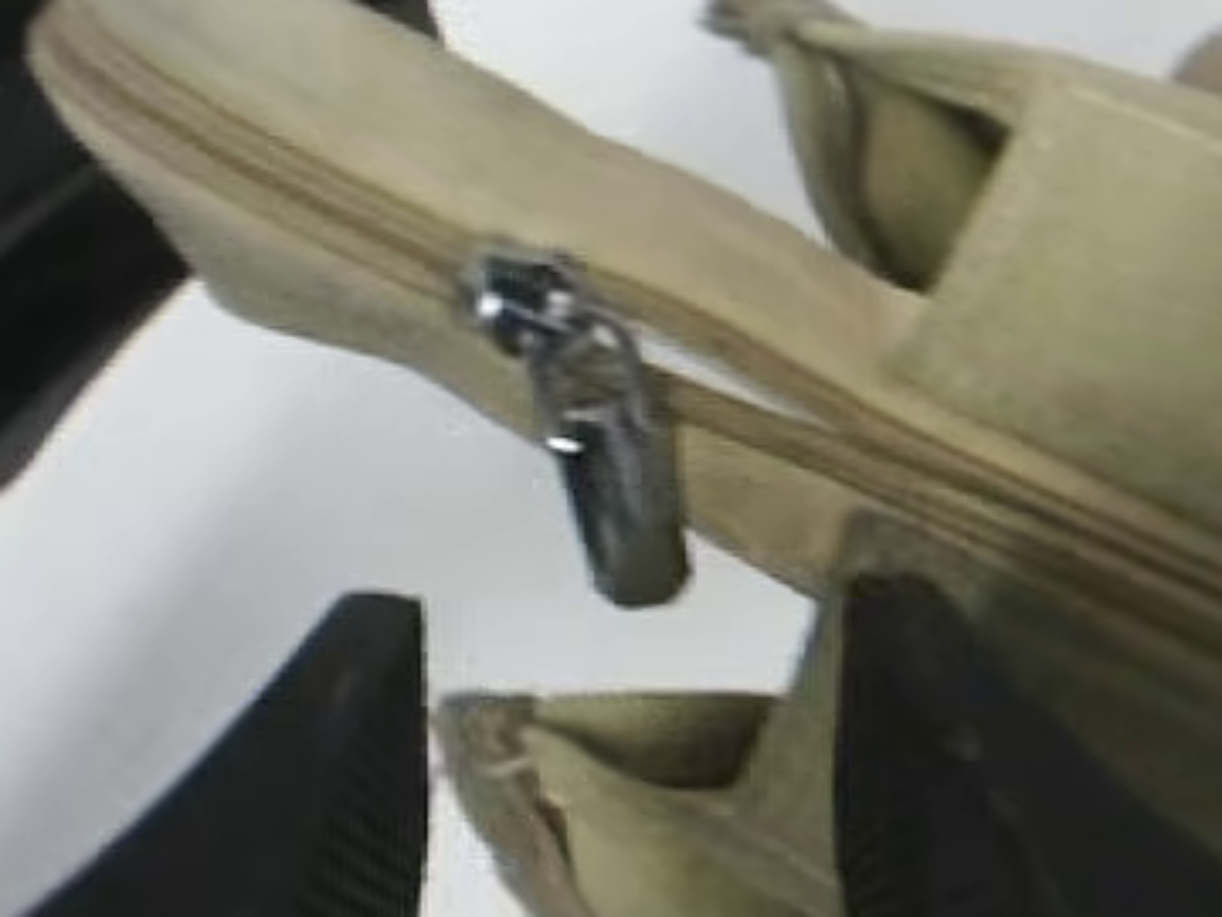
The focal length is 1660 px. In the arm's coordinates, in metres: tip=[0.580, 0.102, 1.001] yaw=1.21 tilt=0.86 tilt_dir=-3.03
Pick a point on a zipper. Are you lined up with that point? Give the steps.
Zipper: at (914, 487)
Where the gripper would land if lowered straight down: (776, 753)
Error right in the picture ≈ 0.016 m
Error up in the picture ≈ 0.021 m
Picture right, in the arm's axes = (cos(yaw), sin(yaw)) = (cos(1.21), sin(1.21)) = (0.353, 0.936)
Picture up, in the arm's axes = (-sin(yaw), cos(yaw)) = (-0.936, 0.353)
Move = error right · picture right + error up · picture up = 0.016 · (0.353, 0.936) + 0.021 · (-0.936, 0.353) = (-0.014, 0.022) m
Target = tip + move = (0.580, 0.102) + (-0.014, 0.022) = (0.566, 0.124) m
Length of the move = √((-0.014)² + 0.022²) = 0.026 m
Lined up (within 0.02 m)? 0.026 ≥ 0.02, so no
